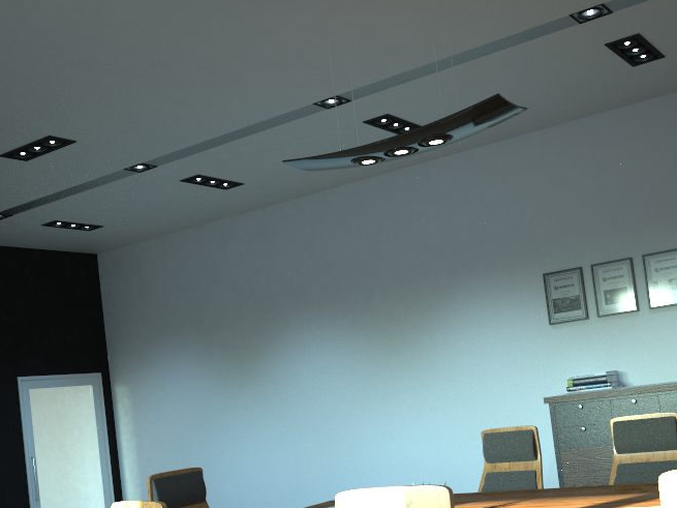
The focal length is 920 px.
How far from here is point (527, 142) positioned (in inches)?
343

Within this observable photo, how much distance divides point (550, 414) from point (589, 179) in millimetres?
2215

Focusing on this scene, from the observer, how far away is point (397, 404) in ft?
30.7

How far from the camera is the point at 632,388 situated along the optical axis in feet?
23.6

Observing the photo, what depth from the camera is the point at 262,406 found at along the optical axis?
10437 mm

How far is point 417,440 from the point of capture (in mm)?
9203

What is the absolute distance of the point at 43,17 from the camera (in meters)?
5.39

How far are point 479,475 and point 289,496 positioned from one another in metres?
2.42

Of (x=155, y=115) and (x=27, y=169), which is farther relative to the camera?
(x=27, y=169)

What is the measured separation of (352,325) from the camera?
9766 mm

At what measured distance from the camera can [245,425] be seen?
10.6 metres

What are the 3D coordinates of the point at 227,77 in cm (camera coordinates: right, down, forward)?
(-75, -121, 655)

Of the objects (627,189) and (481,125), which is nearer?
(481,125)

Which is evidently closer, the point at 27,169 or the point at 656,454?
the point at 656,454

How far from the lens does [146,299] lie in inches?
458

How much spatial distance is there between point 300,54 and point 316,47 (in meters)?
0.15

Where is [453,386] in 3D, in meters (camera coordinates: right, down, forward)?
(1.14, 1.31, 9.00)

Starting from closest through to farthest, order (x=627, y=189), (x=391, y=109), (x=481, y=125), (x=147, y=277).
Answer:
(x=481, y=125) → (x=391, y=109) → (x=627, y=189) → (x=147, y=277)

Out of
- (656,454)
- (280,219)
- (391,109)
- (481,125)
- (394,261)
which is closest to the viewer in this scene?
(481,125)

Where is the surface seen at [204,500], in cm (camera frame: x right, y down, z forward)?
(-78, 143, 527)

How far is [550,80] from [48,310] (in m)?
6.95

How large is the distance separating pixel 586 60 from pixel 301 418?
5.08 m

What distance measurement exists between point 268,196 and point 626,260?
396cm
